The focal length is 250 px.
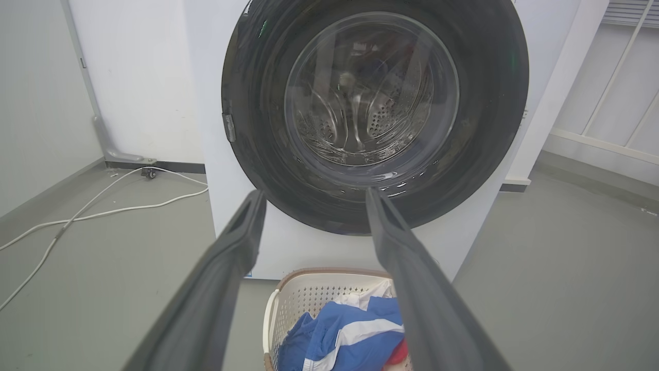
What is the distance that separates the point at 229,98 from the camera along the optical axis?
0.39 m

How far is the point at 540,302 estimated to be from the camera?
2.230ft

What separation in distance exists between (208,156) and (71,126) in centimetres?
86.2

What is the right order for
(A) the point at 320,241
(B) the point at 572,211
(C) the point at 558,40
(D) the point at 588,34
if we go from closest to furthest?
(C) the point at 558,40, (A) the point at 320,241, (D) the point at 588,34, (B) the point at 572,211

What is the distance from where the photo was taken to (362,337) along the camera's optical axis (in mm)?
455

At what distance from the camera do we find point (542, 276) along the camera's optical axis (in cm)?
76.3

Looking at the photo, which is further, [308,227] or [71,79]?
[71,79]

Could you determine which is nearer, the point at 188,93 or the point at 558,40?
the point at 558,40

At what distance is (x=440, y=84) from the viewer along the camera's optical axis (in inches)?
17.00

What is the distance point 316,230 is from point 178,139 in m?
0.85

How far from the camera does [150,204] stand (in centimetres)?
94.4

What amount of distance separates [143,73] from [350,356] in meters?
1.14

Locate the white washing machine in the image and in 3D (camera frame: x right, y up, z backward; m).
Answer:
(288, 247), at (-0.091, -0.161, -0.595)

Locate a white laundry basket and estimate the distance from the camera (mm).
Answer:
(304,293), 560 mm

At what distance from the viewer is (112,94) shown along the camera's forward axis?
0.97m

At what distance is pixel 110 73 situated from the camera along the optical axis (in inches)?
36.73

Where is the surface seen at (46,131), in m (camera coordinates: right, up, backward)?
(-0.956, 0.166, -0.809)

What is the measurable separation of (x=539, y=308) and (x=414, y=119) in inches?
25.65

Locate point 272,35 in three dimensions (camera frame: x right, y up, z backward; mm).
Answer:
(-79, 207, -359)
